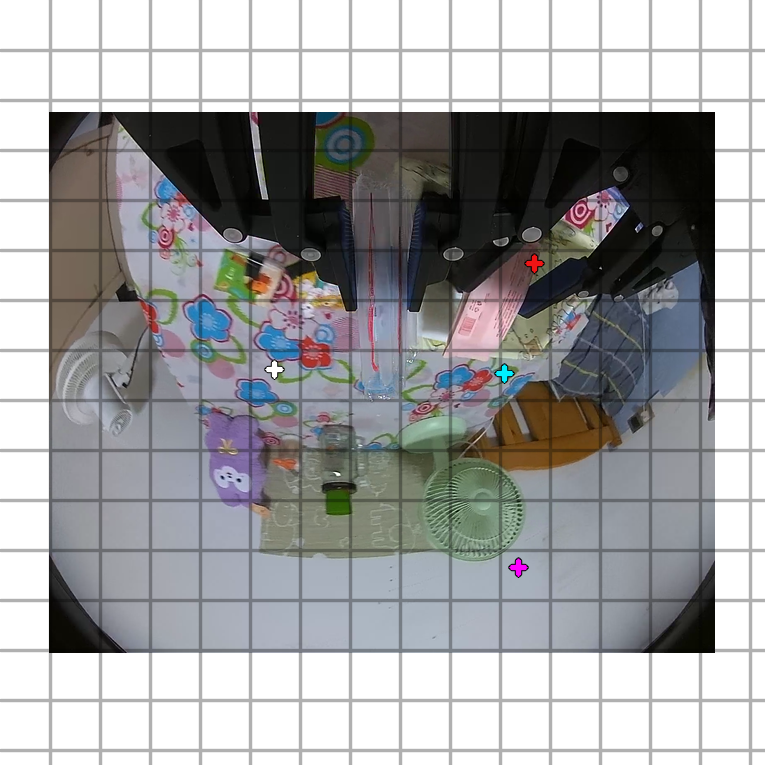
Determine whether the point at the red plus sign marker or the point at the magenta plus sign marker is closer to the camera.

the point at the red plus sign marker

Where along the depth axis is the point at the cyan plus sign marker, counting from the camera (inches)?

18.1 inches

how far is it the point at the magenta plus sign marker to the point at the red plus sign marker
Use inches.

30.9 inches

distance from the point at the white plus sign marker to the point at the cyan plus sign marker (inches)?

16.2 inches

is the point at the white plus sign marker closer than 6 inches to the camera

no

